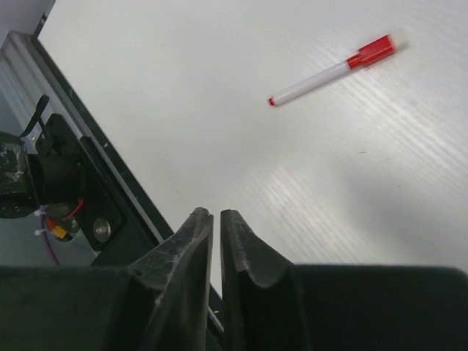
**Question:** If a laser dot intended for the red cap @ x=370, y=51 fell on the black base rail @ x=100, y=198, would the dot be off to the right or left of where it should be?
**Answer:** left

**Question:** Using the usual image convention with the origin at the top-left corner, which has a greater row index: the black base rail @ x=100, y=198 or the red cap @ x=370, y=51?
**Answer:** the black base rail

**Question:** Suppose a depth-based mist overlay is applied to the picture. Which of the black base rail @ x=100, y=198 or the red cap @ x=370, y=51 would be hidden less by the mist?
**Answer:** the red cap

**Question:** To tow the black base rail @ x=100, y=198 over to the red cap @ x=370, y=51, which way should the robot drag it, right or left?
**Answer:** right

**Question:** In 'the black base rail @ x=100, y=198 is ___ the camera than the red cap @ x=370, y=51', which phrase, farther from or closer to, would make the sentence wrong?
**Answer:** closer to

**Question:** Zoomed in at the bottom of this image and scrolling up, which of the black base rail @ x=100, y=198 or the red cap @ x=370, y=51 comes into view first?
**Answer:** the black base rail

